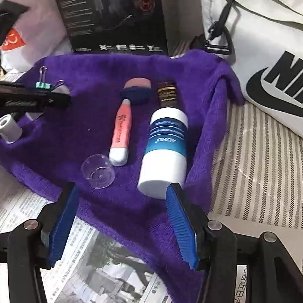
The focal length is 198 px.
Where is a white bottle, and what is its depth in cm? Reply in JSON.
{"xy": [165, 149], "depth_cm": 14.6}
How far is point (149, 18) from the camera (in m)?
0.27
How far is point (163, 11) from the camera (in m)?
0.25
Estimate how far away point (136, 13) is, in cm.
27.4
